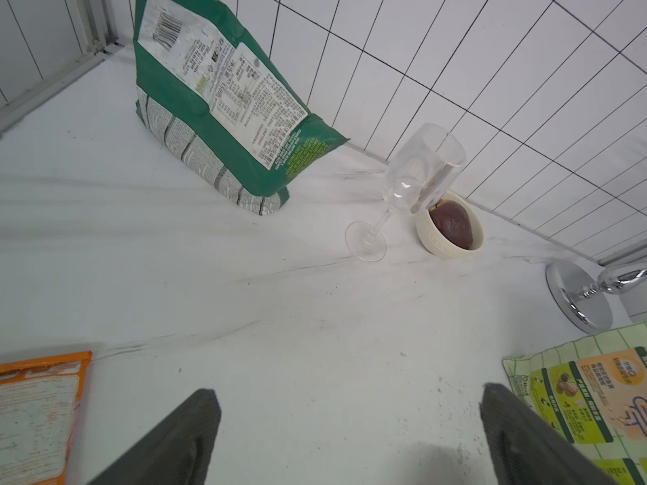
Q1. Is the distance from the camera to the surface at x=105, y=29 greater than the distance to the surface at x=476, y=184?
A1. No.

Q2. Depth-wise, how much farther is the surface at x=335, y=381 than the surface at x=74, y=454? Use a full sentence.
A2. Relative to the camera, the surface at x=335, y=381 is deeper than the surface at x=74, y=454 by 3.5 in.

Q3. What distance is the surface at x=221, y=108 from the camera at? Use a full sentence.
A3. The camera sees the surface at x=221, y=108 at a depth of 11.5 in.

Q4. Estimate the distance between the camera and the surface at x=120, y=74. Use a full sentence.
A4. The estimated depth of the surface at x=120, y=74 from the camera is 15.5 in.

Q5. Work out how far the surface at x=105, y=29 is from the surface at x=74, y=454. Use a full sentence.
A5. Measured in 3D, the distance from the surface at x=105, y=29 to the surface at x=74, y=454 is 20.9 in.

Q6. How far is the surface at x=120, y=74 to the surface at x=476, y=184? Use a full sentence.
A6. Measured in 3D, the distance from the surface at x=120, y=74 to the surface at x=476, y=184 is 25.1 in.

